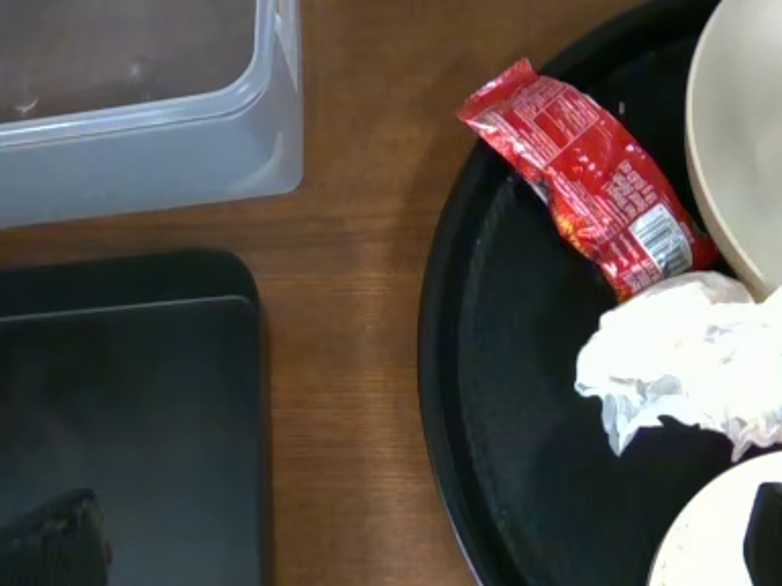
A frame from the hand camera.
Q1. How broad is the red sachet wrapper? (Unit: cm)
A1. 4.5 cm

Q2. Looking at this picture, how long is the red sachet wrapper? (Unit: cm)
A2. 11.3 cm

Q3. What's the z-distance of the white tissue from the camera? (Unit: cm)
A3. 24.7 cm

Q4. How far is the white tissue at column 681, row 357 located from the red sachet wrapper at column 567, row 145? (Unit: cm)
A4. 9.7 cm

